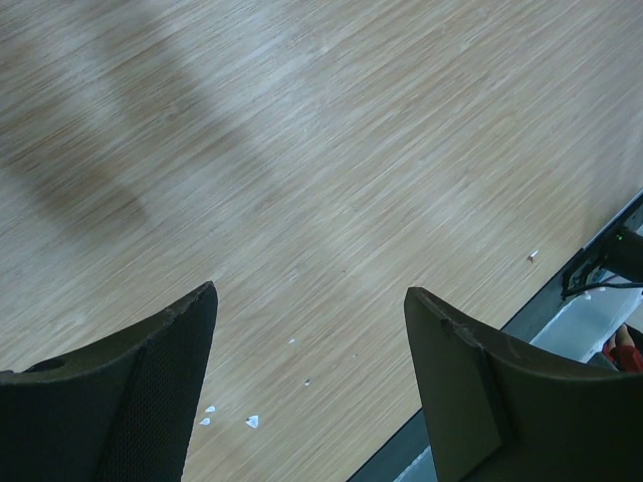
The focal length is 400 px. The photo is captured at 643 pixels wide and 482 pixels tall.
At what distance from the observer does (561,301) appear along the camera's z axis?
573 millimetres

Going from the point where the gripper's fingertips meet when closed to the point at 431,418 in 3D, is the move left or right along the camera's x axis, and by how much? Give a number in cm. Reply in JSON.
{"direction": "right", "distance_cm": 3.6}

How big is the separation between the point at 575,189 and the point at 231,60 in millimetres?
408

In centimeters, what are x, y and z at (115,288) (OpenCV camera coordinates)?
(-9.2, 2.0, 17.3)

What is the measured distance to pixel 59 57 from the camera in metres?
0.12

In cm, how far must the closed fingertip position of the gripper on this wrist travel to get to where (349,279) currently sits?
12.0

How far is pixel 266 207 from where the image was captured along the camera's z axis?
0.656 ft

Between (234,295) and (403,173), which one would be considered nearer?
(234,295)

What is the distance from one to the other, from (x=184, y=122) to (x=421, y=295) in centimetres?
11.3

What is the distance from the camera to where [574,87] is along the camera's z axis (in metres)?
0.32

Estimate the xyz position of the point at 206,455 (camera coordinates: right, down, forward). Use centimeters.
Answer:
(-8.0, 14.6, 26.8)

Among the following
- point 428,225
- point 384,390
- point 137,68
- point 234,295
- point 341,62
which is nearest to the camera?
point 137,68

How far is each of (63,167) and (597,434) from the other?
0.17 m

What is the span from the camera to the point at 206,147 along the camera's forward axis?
0.17 metres

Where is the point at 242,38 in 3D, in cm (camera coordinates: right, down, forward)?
(-3.1, -8.1, 15.4)

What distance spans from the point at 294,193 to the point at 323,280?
2.73 inches

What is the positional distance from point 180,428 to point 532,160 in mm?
341

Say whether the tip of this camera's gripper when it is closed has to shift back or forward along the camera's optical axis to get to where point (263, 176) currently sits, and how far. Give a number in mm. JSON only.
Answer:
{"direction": "forward", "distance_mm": 41}

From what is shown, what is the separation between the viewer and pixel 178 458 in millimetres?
105

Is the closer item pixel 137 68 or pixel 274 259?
pixel 137 68

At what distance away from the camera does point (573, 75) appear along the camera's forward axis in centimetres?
31.0

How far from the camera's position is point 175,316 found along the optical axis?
106 mm

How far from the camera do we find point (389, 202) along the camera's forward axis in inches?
9.96

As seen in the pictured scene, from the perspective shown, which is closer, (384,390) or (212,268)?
(212,268)

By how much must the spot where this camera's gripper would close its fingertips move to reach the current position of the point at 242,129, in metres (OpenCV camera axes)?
(-0.032, -0.068, 0.023)

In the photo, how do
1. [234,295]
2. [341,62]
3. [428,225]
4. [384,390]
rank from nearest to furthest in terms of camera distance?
[341,62] < [234,295] < [428,225] < [384,390]

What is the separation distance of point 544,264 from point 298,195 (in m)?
0.39
